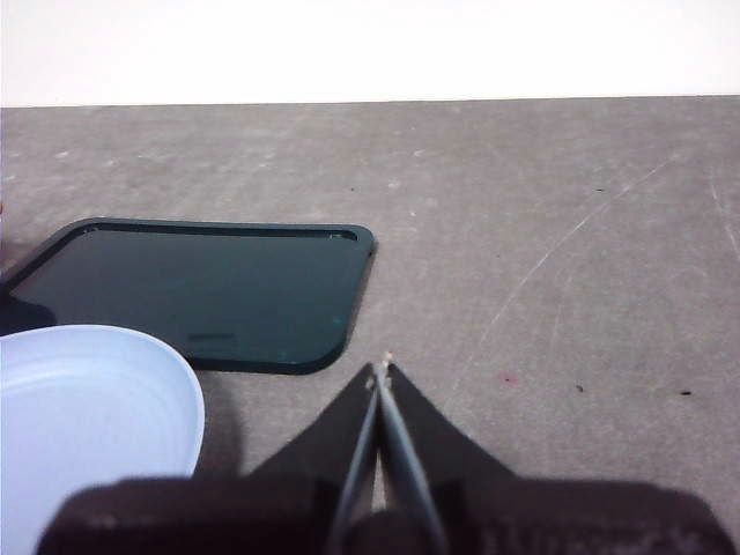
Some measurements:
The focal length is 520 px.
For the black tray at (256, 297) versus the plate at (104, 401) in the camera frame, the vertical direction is up.
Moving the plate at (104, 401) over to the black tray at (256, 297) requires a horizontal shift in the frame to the right.
